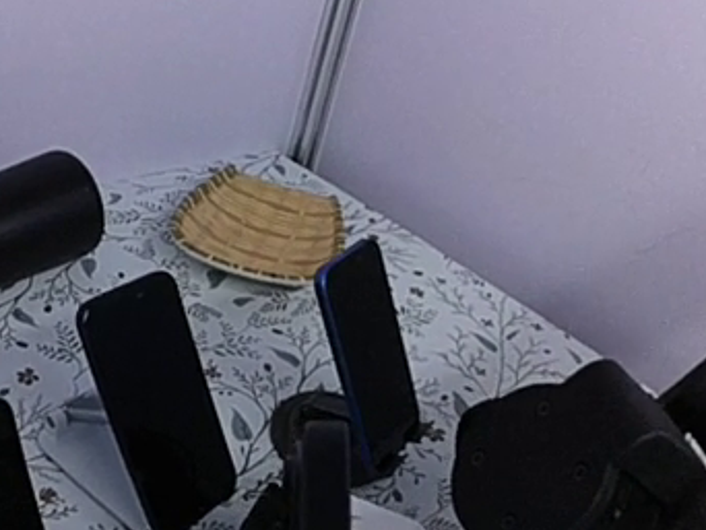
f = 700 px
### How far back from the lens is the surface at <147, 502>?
Roughly 14.2 in from the viewpoint.

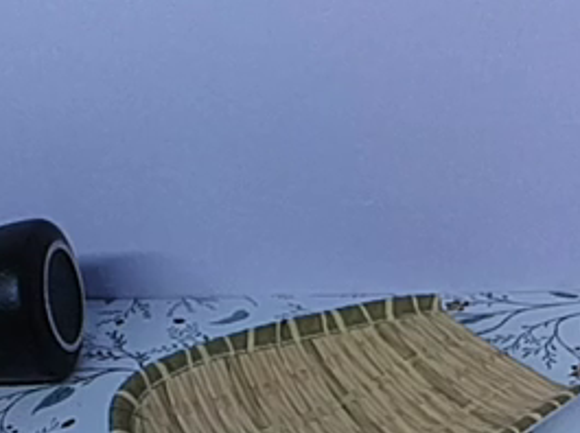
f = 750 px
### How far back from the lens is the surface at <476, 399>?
Roughly 13.9 in from the viewpoint.

